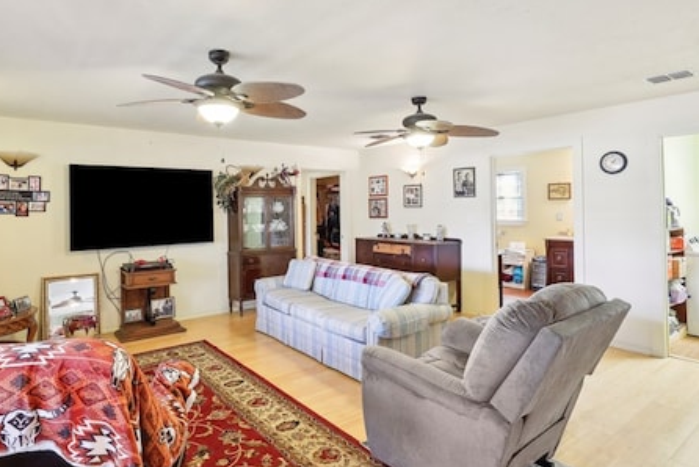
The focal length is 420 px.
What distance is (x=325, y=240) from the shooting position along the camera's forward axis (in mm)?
8846

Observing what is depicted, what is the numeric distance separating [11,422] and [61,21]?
186cm

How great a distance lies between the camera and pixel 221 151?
536 cm

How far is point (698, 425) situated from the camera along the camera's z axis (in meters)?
3.11

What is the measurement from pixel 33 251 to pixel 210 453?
319 cm

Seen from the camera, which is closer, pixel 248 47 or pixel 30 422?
pixel 30 422

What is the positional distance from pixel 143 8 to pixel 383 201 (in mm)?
5148

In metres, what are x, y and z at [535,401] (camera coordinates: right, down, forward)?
(0.72, 0.66, 1.86)

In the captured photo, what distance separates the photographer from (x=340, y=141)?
19.6 ft

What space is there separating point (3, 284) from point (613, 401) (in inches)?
214

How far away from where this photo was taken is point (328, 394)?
3.26 m

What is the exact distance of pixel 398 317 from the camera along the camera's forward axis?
135 inches

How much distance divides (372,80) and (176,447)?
265cm

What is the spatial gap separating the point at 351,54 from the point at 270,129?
250 cm

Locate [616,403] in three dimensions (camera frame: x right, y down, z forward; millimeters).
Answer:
(1846, 1183, 3368)

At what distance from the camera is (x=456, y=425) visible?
2.00 meters

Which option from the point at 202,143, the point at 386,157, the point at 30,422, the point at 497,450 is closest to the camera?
the point at 30,422

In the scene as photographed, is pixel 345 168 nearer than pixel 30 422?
No

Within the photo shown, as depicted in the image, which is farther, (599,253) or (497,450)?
(599,253)

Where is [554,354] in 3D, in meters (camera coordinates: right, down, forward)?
(0.75, 0.45, 1.75)

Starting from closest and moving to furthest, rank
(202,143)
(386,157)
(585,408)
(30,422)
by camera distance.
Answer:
(30,422) < (585,408) < (202,143) < (386,157)

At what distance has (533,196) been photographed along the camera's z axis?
23.9ft

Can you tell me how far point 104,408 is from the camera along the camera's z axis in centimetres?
119
